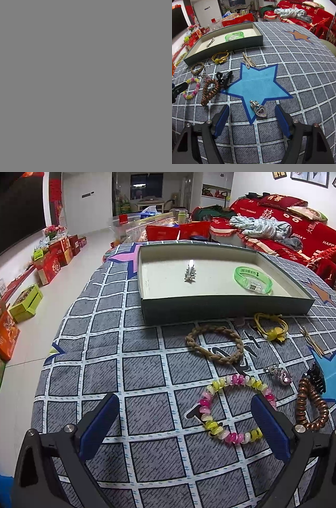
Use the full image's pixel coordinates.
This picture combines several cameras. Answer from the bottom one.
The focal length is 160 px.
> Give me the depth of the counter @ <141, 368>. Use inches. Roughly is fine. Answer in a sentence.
The counter @ <141, 368> sits 6 in from the camera.
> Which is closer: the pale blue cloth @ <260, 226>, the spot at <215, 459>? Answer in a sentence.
Comparing the pale blue cloth @ <260, 226> and the spot at <215, 459>, the smaller distance from the camera belongs to the spot at <215, 459>.
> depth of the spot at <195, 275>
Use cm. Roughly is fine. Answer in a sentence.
Relative to the camera, the spot at <195, 275> sits at a depth of 26 cm.
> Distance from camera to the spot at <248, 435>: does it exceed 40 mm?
Yes.
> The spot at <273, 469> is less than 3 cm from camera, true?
No.
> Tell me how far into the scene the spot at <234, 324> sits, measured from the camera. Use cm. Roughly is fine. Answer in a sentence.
The distance from the camera to the spot at <234, 324> is 18 cm.
